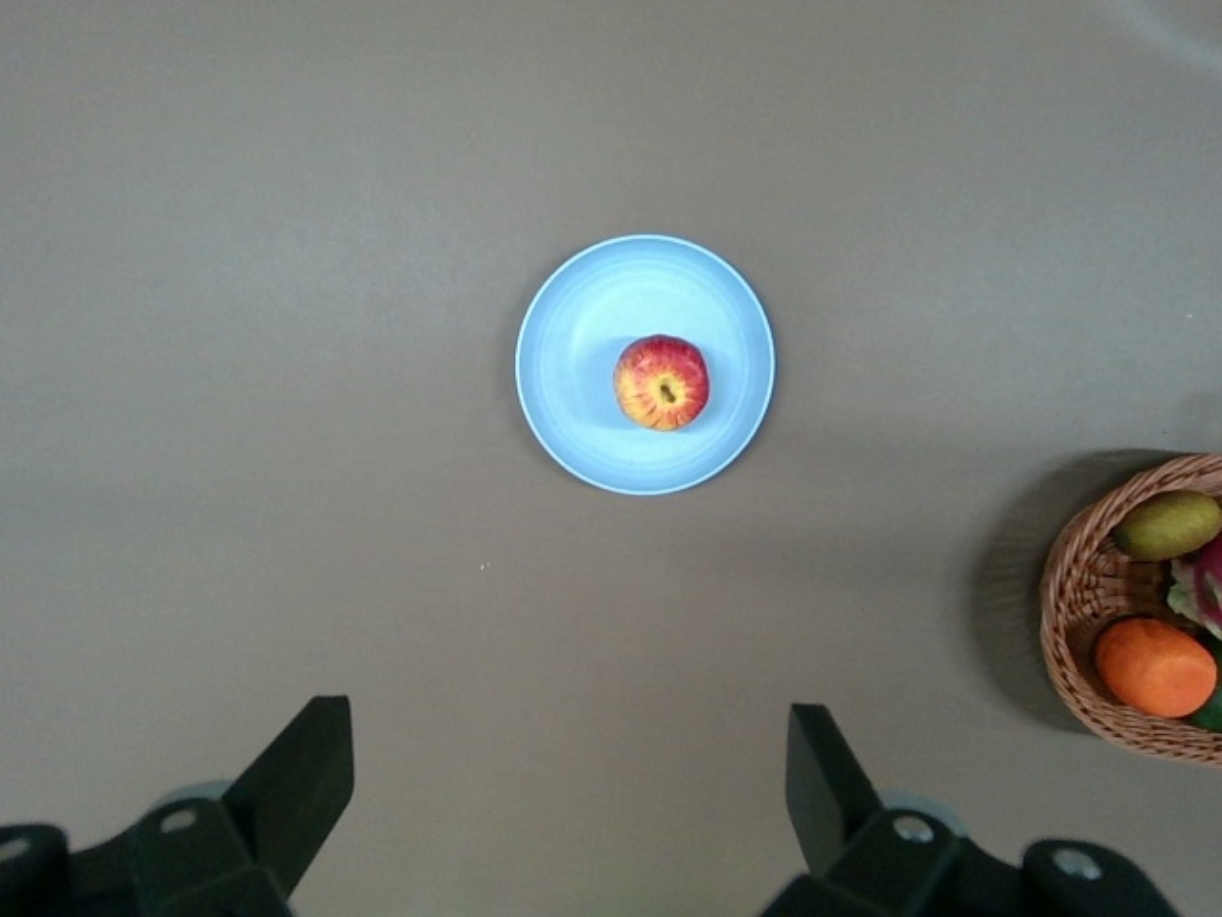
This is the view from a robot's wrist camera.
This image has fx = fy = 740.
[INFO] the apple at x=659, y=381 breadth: 68mm
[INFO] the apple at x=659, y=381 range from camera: 532mm
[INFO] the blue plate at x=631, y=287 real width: 199mm
